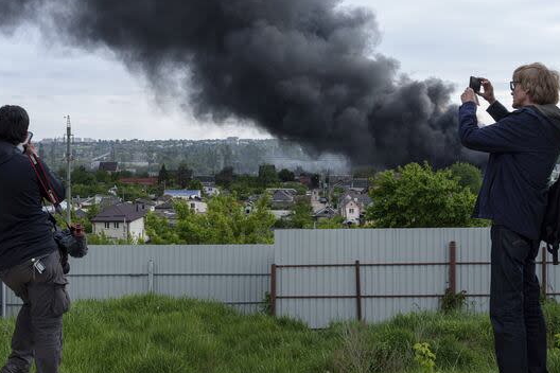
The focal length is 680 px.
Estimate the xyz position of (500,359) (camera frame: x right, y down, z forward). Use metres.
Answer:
(1.15, 0.90, 3.61)

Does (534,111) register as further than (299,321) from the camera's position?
No

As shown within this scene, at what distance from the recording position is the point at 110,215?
55594 mm

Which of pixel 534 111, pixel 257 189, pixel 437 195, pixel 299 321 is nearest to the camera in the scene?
pixel 534 111

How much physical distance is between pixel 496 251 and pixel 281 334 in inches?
415

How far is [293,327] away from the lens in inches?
646

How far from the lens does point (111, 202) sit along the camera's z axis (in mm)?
59391

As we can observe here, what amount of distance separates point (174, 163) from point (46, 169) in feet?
240

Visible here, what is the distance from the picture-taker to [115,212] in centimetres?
5587

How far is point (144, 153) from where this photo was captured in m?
73.4

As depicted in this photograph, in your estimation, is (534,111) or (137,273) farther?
(137,273)

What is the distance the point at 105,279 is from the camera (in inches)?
736

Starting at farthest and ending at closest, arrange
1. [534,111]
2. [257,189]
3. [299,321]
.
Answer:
[257,189], [299,321], [534,111]

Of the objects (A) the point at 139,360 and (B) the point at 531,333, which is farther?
(A) the point at 139,360

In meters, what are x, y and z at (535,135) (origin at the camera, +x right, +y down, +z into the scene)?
(1.28, -0.26, 3.45)

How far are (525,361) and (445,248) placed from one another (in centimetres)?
1501

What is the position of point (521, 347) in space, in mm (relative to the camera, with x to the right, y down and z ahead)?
(1239, 825, 3562)

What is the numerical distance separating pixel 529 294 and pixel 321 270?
14.4 metres

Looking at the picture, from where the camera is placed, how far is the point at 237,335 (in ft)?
43.1

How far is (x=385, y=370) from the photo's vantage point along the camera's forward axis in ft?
30.2

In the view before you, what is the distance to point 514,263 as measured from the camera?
3.55 m

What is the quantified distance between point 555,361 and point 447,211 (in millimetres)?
29588

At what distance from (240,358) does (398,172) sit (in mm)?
28995
